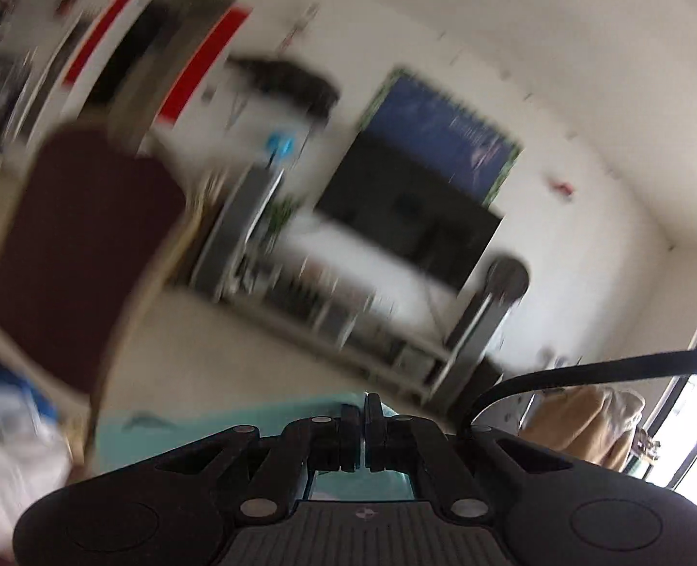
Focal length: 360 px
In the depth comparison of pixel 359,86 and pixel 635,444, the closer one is pixel 635,444.
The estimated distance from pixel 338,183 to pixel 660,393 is 3.12 m.
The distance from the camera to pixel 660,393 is 2.05 m.
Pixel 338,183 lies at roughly 2.45 m from the camera.
